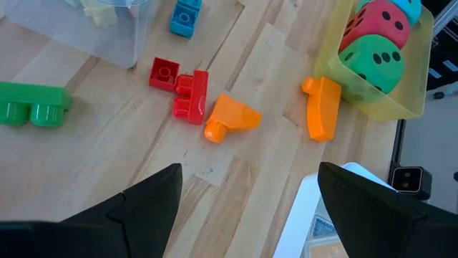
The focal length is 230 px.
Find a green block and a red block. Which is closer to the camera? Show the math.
Green block: pixel (41, 101), depth ~ 23.0 cm
Red block: pixel (166, 68), depth ~ 29.0 cm
Compare the depths: 23.0 < 29.0
Closer: green block
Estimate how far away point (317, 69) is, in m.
0.390
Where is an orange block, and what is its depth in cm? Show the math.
Position in the image: (323, 89)
Edge pixels: (321, 77), (321, 140)
Size in pixels = 140 - 77 = 63 px
Actual size ~ 10.0 cm
Depth = focal length * actual size / size in pixels = 230 * 10.0 / 63 = 36.5 cm
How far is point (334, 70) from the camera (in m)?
0.356
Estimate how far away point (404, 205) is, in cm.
6.5
